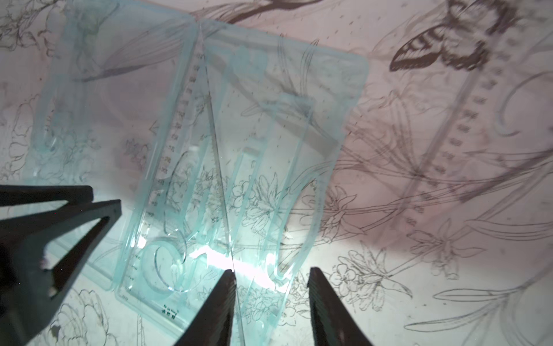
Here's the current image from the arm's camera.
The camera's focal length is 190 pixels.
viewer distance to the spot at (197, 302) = 17.7 centimetres.
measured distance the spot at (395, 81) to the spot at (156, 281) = 26.4 centimetres.
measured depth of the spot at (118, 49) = 20.6 centimetres.
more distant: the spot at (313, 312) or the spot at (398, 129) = The spot at (398, 129).
